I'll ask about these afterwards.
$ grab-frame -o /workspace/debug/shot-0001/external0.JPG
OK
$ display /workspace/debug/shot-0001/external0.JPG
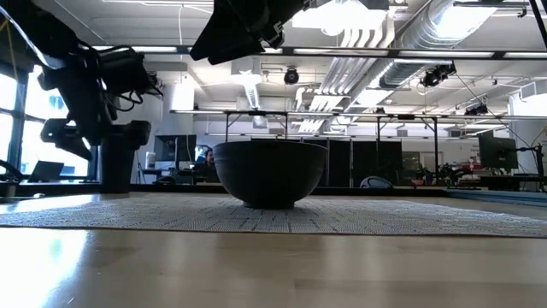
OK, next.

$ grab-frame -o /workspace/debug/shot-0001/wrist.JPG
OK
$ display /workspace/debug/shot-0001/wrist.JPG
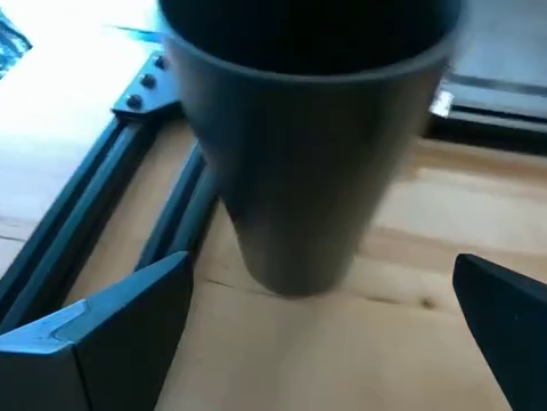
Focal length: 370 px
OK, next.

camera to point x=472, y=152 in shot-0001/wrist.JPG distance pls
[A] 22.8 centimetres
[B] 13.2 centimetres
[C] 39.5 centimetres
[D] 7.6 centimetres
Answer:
A
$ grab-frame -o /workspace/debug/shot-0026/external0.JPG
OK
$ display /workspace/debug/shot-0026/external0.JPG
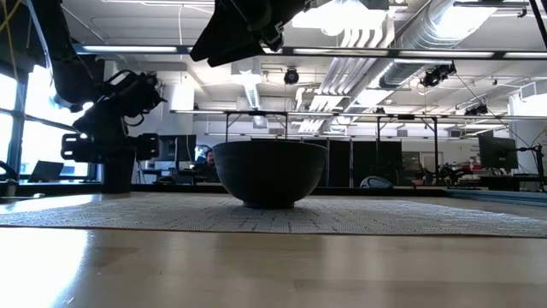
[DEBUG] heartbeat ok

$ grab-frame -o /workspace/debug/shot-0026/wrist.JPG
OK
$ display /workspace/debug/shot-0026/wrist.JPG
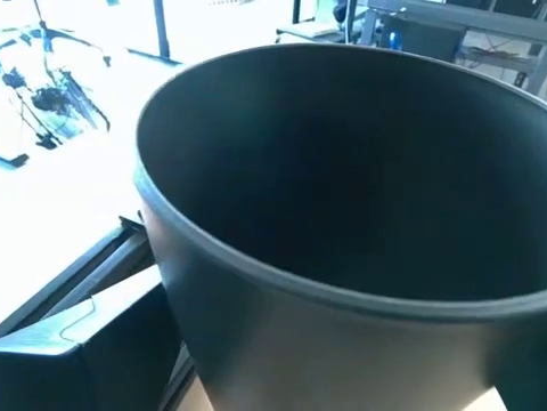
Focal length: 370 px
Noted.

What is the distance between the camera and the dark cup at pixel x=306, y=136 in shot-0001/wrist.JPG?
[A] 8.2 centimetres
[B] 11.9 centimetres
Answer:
A
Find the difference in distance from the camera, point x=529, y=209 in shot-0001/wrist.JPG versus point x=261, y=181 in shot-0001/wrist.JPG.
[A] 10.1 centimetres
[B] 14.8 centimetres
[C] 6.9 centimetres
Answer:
A
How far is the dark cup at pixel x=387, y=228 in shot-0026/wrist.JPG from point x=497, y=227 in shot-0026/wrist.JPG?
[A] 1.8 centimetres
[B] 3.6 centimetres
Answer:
B
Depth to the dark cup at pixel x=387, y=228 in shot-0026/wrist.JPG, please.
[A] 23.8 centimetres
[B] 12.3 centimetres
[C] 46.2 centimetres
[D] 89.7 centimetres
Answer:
B
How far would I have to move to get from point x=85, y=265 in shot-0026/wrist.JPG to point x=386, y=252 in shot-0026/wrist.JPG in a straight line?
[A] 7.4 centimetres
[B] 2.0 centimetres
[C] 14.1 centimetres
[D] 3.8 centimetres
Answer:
C
